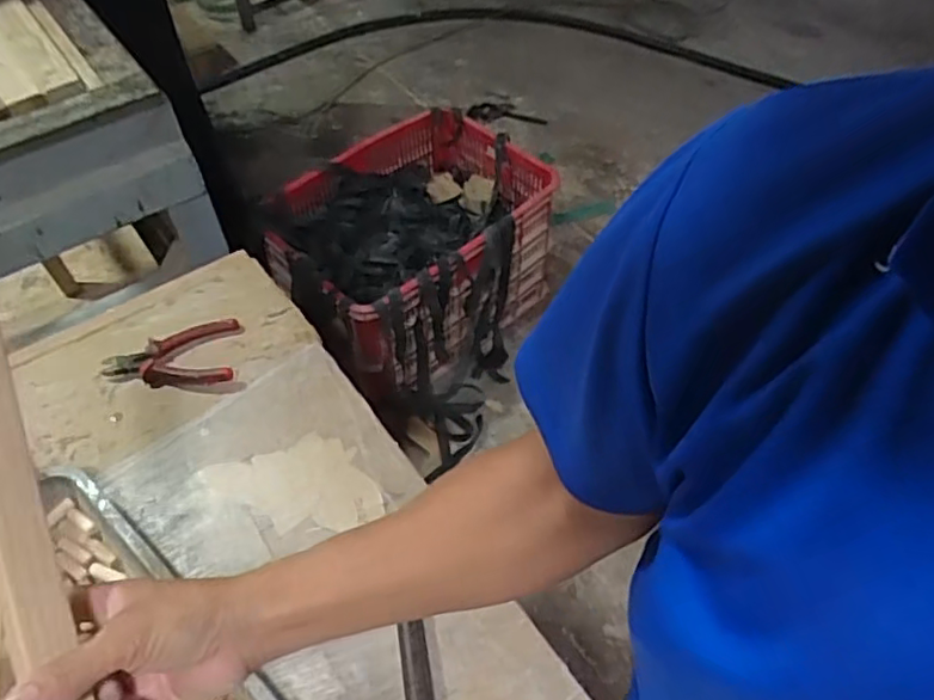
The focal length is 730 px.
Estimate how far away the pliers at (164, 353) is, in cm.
83.6
